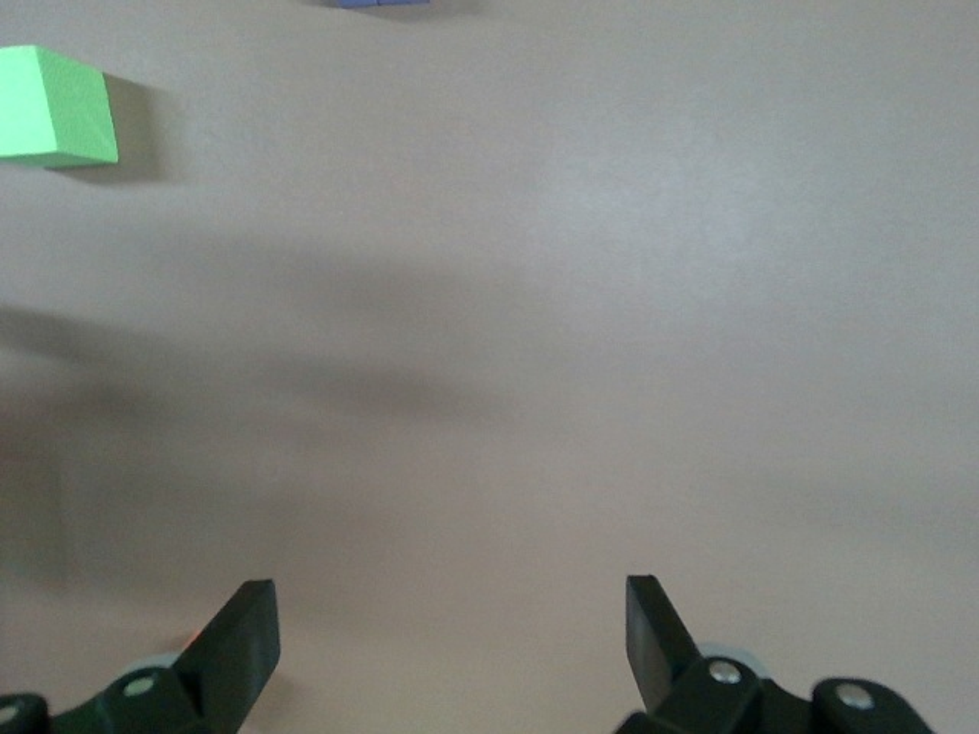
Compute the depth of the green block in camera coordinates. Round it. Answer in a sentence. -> Looking through the camera, the green block is about 36 cm away.
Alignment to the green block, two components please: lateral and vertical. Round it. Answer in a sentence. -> Aligning the claw with the green block in the gripper frame takes 26 cm left and 19 cm up.
